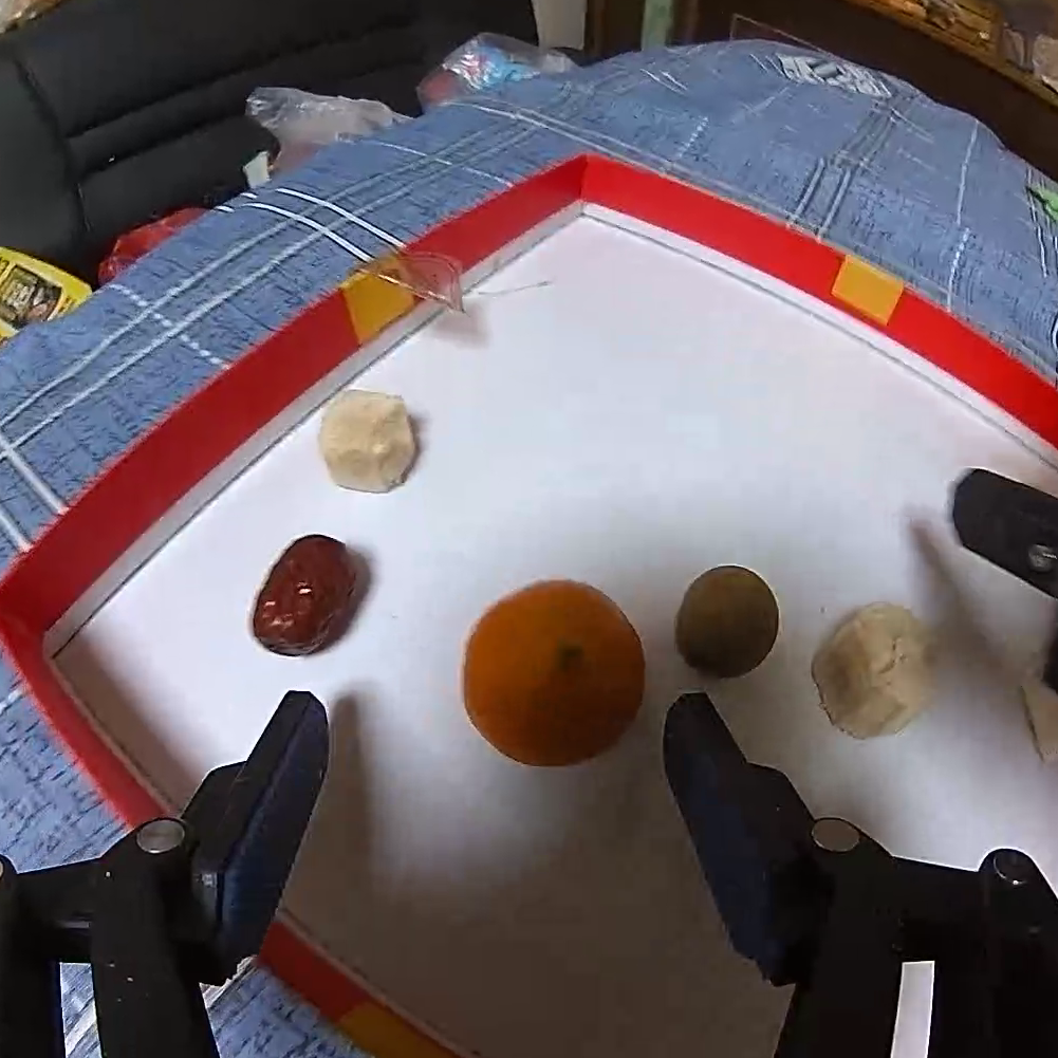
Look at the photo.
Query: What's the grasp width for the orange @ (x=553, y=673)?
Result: About 3.2 cm.
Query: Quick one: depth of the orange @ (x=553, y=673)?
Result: It's roughly 10.3 cm from the lens.
